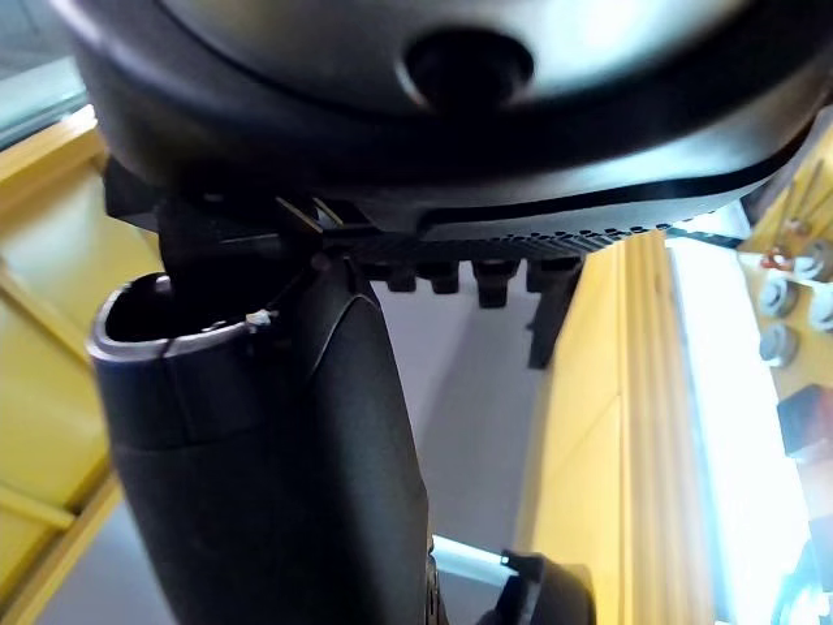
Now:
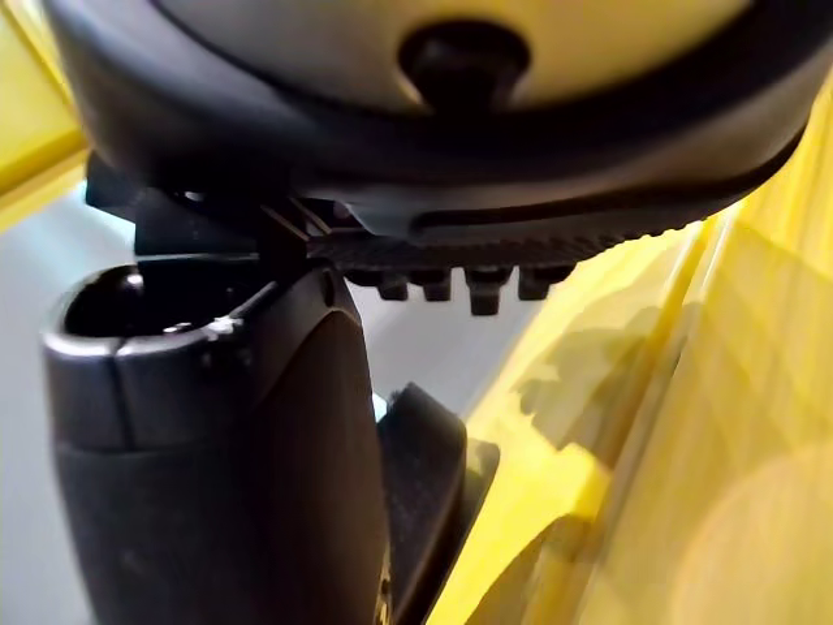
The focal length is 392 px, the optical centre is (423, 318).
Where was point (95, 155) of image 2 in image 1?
on the gripper
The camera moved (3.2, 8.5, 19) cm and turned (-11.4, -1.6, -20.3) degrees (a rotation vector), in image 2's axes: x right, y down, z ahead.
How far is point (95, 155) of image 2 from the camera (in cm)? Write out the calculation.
Same point in image 1: it moves with the camera, so can't triangulate
Depth by eye ≈ 6.3 cm
